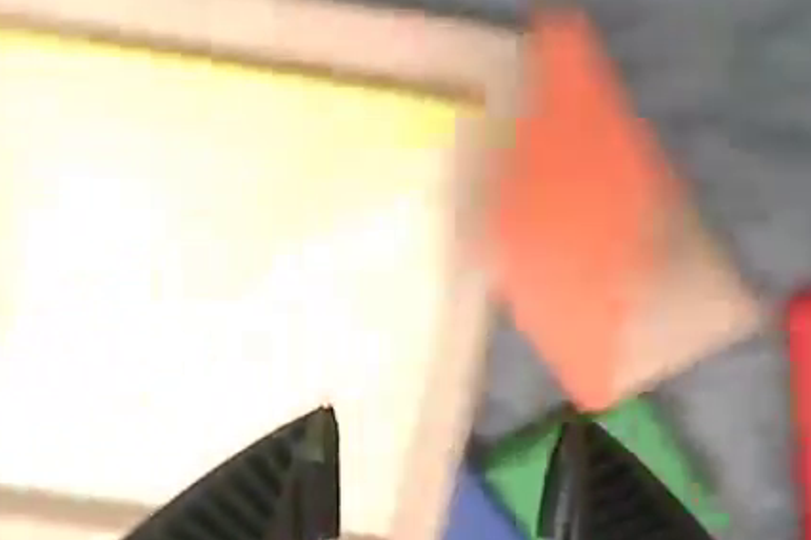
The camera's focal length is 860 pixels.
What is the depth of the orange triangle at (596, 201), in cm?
15.3
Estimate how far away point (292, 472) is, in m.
0.112
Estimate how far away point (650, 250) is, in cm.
15.5
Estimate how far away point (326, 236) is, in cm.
15.8
